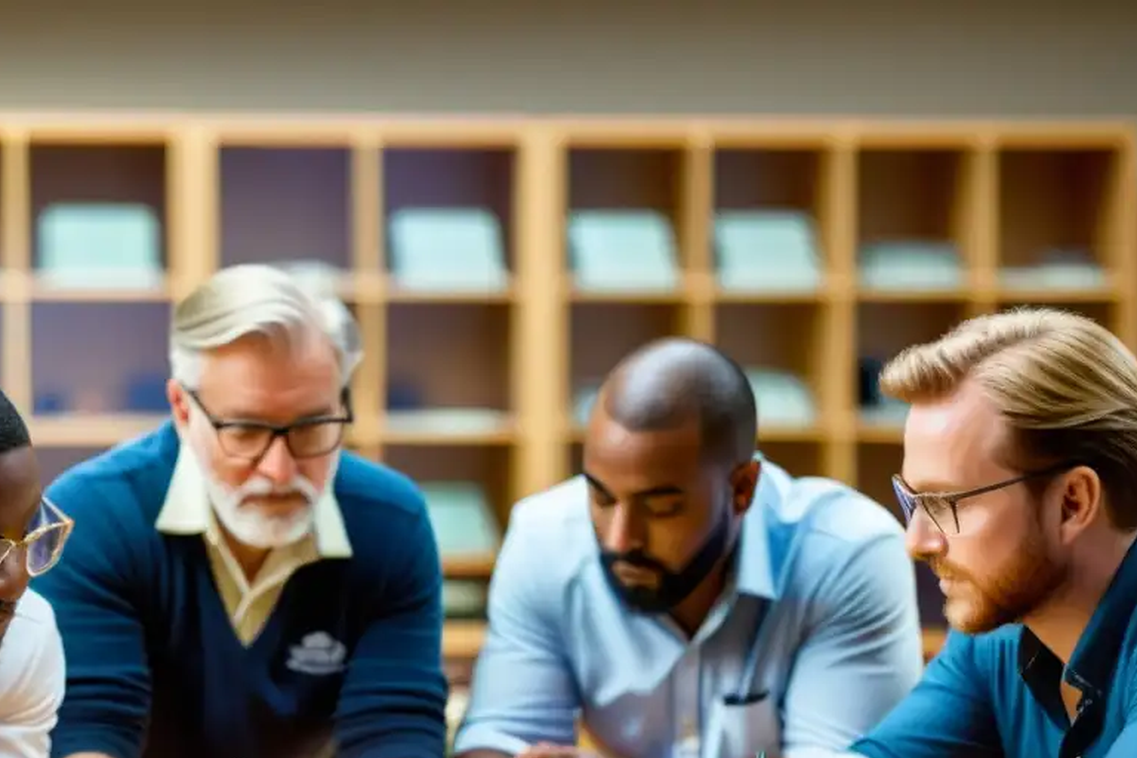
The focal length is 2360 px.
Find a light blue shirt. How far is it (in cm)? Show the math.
Location: (721, 677)
Opposite edges: (477, 663), (912, 613)
Apparent span = √((912 - 477)² + (663 - 613)²) = 438 px
True span ≈ 38.9 cm
Distance = focal length · true span / apparent span = 2360 · 38.9 / 438 = 209.6 cm
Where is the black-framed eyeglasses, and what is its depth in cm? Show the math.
Location: (951, 501)
Opposite edges: (900, 510), (1077, 464)
Apparent span = √((1077 - 900)² + (510 - 464)²) = 183 px
True span ≈ 13.1 cm
Distance = focal length · true span / apparent span = 2360 · 13.1 / 183 = 168.9 cm
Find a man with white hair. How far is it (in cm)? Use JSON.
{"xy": [250, 607], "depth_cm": 206.0}
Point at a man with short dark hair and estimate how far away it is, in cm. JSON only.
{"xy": [677, 618], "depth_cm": 209.4}
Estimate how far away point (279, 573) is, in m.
2.04
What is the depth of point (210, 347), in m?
2.01
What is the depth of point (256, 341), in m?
1.98
